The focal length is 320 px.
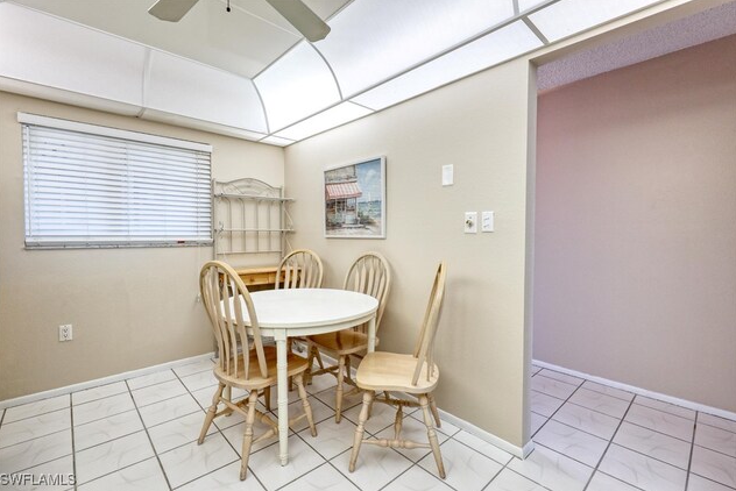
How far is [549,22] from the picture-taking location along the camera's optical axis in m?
1.44

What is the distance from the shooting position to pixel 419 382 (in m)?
1.56

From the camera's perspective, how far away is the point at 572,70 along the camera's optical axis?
2390 millimetres

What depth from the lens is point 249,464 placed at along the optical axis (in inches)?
64.4

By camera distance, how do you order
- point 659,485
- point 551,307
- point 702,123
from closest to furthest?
point 659,485 < point 702,123 < point 551,307

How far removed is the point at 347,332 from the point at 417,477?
1.02 meters

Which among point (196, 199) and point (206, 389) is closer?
point (206, 389)

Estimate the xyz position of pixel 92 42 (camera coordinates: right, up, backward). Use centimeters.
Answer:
(-171, 126, -197)

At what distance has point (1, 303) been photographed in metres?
2.15

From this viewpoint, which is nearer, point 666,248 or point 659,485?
point 659,485

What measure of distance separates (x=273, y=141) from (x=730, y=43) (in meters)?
3.48

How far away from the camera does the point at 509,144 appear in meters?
1.71

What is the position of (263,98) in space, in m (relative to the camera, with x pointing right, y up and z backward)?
(-0.88, 1.24, -2.69)

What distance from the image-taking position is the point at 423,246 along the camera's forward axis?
84.8 inches

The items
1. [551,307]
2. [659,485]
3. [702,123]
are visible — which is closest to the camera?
[659,485]

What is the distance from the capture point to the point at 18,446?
177 centimetres

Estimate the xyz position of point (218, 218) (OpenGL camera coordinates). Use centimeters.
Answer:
(-143, 26, -304)

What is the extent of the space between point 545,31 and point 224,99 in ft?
7.60

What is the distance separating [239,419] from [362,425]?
37.7 inches

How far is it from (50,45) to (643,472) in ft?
13.1

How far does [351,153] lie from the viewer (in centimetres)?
268

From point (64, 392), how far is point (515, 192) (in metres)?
3.36

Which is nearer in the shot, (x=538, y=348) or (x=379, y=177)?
(x=379, y=177)
